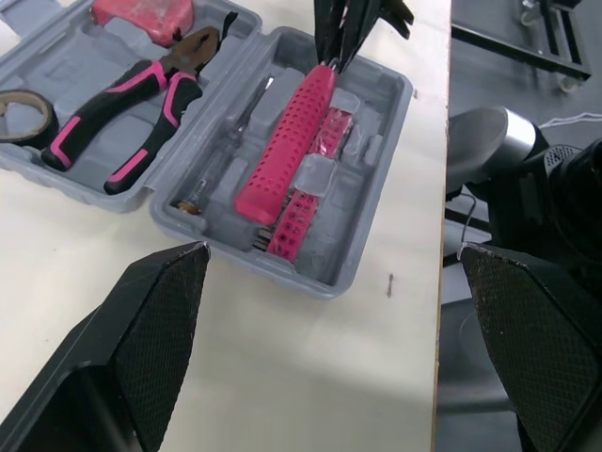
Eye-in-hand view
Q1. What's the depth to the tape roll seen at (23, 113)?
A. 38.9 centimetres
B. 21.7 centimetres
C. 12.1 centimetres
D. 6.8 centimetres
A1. B

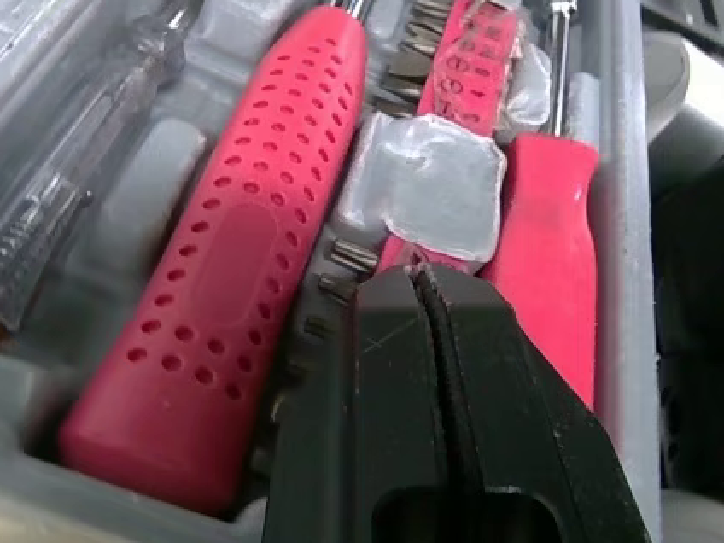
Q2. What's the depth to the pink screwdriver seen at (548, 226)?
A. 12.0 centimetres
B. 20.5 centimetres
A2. A

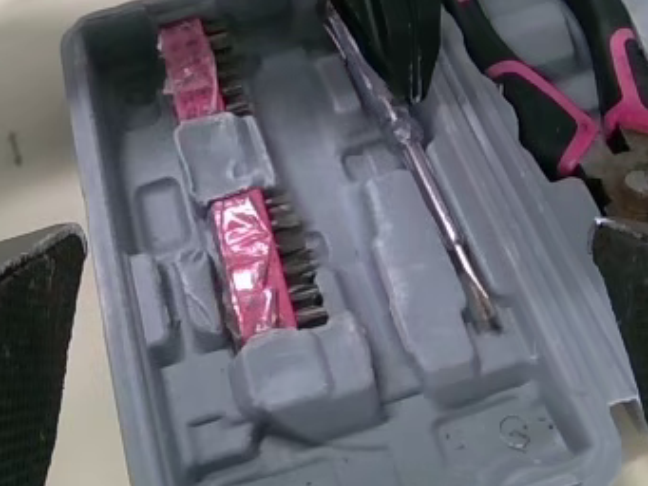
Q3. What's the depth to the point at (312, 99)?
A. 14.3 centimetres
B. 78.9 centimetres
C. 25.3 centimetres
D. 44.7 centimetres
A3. C

